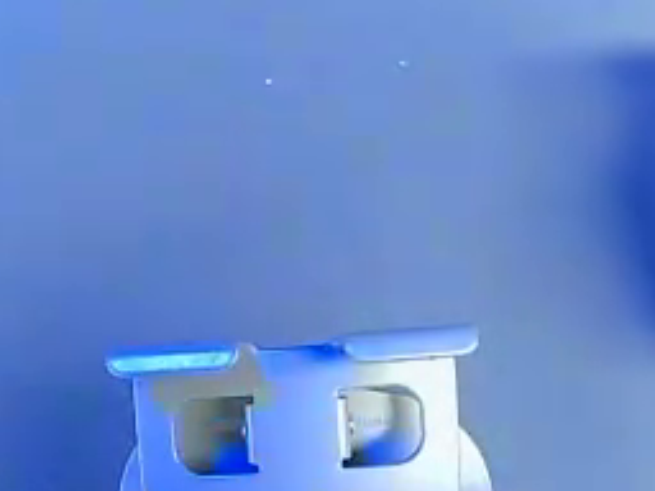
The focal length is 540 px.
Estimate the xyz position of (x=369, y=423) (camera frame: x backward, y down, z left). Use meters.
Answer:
(-0.097, 0.033, -0.008)

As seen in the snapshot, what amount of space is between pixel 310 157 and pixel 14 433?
0.555ft

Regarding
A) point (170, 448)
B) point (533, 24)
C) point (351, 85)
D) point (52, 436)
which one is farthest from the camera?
point (533, 24)

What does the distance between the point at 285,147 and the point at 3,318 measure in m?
0.138

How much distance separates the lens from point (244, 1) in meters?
0.239

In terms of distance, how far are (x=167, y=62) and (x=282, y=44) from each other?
52mm

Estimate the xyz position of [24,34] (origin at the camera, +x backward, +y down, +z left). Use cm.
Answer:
(-22.5, -11.1, 14.7)

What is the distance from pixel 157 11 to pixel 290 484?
8.85 inches

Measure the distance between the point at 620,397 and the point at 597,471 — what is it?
3.6cm

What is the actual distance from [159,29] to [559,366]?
0.235 metres

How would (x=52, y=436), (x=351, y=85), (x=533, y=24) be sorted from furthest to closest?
(x=533, y=24)
(x=351, y=85)
(x=52, y=436)

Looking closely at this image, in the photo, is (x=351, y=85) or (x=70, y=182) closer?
(x=70, y=182)

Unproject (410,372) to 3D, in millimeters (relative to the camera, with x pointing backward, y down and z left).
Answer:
(-96, 23, -15)

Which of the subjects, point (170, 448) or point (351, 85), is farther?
point (351, 85)

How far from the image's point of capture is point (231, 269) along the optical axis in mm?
210

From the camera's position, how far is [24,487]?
0.180 meters

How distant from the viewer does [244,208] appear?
0.216 metres

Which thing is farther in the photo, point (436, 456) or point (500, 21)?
point (500, 21)

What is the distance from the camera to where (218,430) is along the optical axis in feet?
0.311

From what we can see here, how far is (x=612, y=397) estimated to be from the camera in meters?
0.216

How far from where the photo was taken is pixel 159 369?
9.1 cm

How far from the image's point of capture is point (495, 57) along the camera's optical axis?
9.73 inches

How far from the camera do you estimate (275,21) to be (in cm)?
23.7
